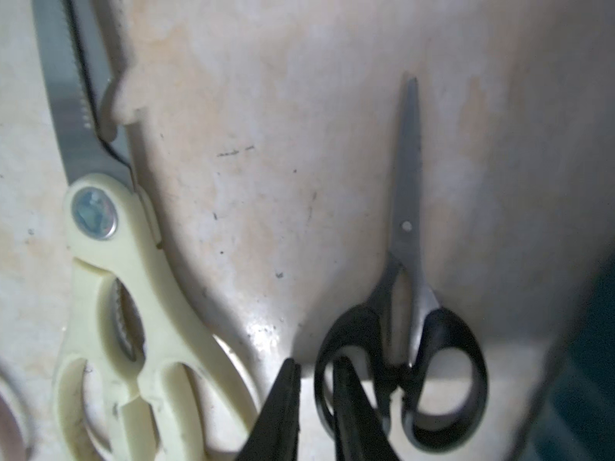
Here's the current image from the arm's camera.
Can you tell me whether point 199,385 or point 309,174 is closer to the camera?
=> Pretty sure it's point 309,174.
Can you tell me whether point 0,246 or point 363,431 is closer to the camera?
=> Pretty sure it's point 363,431.
Where along the depth axis is point 389,262, counting from the camera? Answer in mm.
=> Somewhere near 84 millimeters.
